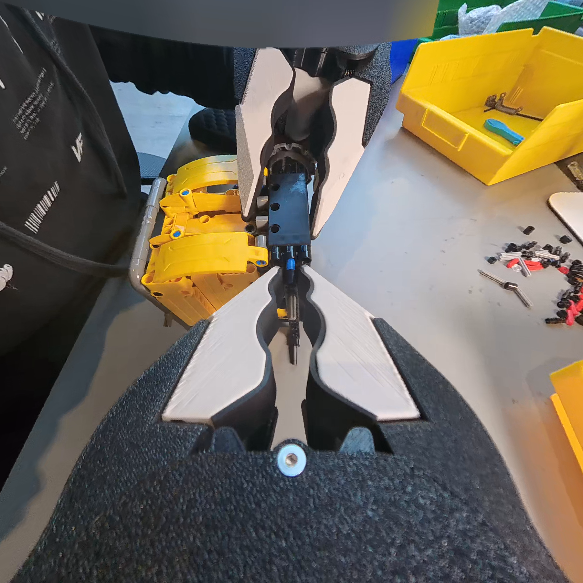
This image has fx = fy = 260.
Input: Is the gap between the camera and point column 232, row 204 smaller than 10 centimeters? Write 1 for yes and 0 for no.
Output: 0
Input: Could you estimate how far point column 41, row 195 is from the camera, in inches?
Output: 7.6 inches
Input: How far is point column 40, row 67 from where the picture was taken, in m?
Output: 0.193 meters
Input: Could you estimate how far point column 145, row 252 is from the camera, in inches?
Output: 6.2 inches
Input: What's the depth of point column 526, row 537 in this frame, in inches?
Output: 1.8 inches
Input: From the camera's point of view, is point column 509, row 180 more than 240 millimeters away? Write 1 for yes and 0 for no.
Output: 1
